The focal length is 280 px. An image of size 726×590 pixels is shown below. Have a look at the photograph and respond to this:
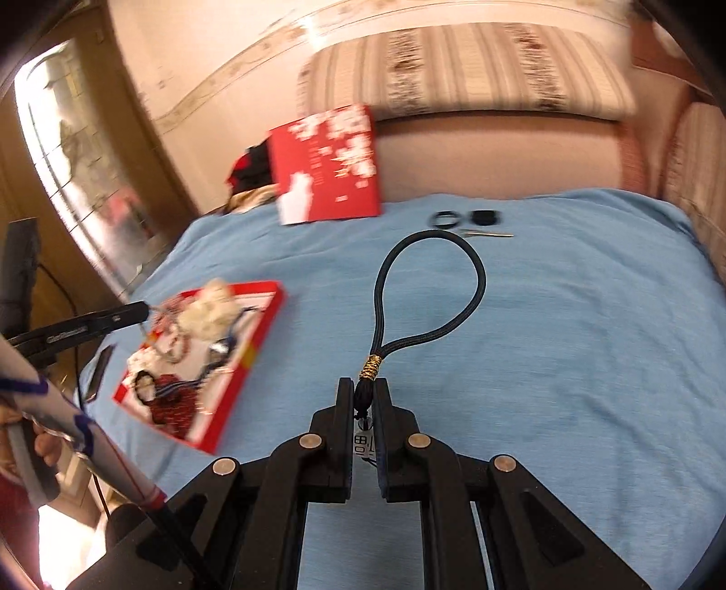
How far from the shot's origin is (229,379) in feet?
0.95

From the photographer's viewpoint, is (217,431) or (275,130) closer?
(217,431)

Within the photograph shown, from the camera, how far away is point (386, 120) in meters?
0.48

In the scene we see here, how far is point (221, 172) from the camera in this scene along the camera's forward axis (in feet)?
3.41

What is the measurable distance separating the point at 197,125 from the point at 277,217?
81.4cm

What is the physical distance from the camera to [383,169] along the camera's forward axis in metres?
0.55

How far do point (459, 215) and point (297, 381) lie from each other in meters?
0.36

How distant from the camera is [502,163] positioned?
43.9cm

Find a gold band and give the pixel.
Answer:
(370, 367)

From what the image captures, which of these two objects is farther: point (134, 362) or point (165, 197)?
point (165, 197)

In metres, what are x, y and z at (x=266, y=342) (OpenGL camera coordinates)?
(-0.122, -0.039, -0.355)

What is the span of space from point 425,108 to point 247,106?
0.75m

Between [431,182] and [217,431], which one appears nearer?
[217,431]

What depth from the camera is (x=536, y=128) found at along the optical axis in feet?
1.20

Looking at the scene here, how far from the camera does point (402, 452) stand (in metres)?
0.07

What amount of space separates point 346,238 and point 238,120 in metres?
0.83

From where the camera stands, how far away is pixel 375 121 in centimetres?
48.5

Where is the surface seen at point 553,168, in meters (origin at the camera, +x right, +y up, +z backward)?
(0.384, 0.286, -0.392)
